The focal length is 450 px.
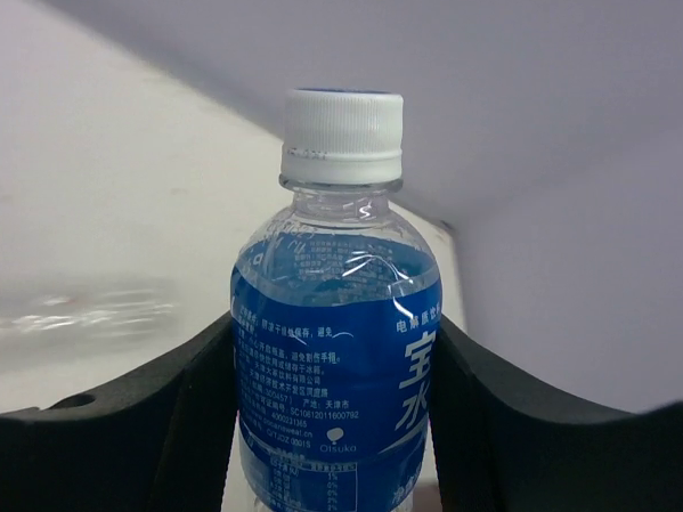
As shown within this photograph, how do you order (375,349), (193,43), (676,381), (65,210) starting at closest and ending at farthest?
1. (375,349)
2. (65,210)
3. (193,43)
4. (676,381)

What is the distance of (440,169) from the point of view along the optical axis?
90.1 centimetres

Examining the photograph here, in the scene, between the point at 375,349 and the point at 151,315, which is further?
the point at 151,315

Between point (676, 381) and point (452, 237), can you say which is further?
point (452, 237)

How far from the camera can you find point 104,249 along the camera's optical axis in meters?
0.47

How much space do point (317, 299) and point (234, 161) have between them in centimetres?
58.4

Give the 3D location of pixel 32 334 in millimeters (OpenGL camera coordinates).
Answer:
(-273, -70, -396)

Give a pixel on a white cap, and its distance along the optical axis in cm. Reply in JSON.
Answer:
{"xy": [340, 137], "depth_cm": 10.4}

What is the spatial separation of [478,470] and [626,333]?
797 millimetres

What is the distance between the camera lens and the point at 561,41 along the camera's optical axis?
0.65 m

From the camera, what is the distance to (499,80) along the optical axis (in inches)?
28.00

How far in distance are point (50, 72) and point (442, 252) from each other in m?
0.76

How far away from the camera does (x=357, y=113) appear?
0.335 feet

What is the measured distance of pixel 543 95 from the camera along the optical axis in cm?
74.8

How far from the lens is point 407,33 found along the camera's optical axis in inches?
24.18

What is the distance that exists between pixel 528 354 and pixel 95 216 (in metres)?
0.75

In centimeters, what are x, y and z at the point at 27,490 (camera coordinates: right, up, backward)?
(-3.4, -2.5, -4.8)

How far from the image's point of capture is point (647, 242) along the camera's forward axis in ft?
2.41
